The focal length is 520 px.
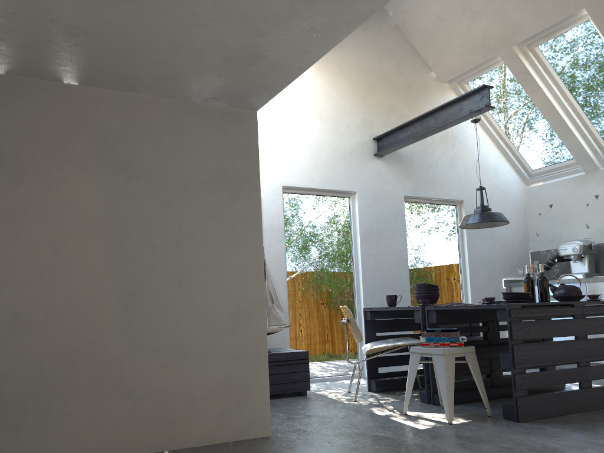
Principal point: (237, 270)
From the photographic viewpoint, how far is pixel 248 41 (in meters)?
2.55

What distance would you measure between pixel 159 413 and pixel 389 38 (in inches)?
217

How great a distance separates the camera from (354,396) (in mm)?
4663

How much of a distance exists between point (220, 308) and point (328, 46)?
1.61 meters

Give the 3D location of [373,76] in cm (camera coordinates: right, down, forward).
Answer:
(165, -233, 620)

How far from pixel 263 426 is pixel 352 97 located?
14.0 ft

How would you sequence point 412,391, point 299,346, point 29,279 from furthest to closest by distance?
point 299,346
point 412,391
point 29,279

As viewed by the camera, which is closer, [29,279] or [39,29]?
[39,29]

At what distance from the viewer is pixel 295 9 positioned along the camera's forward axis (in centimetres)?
228

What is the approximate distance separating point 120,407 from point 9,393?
0.58 m

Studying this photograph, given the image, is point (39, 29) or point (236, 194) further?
point (236, 194)

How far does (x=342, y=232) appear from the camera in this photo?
5.93 metres

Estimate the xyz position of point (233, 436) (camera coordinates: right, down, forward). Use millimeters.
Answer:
(-41, 1025, 3181)

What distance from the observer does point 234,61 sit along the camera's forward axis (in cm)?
275

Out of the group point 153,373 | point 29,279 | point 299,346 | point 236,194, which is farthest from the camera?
point 299,346

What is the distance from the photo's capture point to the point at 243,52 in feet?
8.70

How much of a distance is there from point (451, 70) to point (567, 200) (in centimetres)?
222

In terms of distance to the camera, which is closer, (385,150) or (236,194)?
(236,194)

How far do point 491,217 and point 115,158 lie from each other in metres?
3.35

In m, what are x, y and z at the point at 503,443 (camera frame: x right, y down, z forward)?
(1.51, 0.99, 2.96)

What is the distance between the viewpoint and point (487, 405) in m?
3.65

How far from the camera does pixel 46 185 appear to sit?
2863mm

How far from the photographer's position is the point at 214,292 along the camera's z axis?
3213mm
